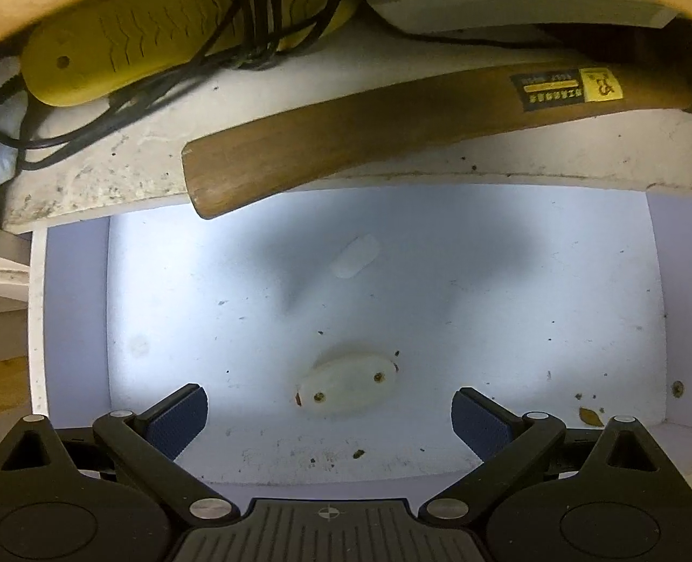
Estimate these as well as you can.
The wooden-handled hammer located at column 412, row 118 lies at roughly 132 millimetres from the camera.
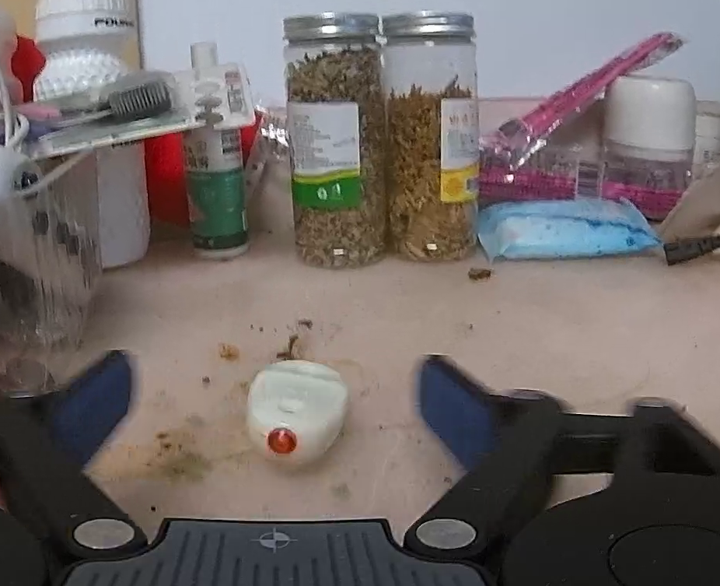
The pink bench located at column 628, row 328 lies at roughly 240 millimetres from the camera.
